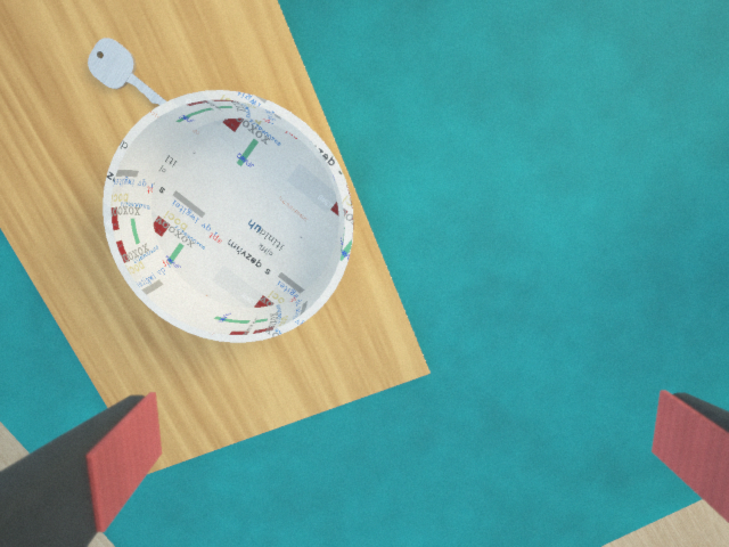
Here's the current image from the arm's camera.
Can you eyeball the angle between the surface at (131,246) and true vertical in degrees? 6
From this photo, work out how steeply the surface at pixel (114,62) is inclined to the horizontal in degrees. 0
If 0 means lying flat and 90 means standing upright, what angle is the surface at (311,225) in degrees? 0
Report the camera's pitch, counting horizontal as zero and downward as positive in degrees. 76
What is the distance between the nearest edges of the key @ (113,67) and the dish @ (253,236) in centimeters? 1.3
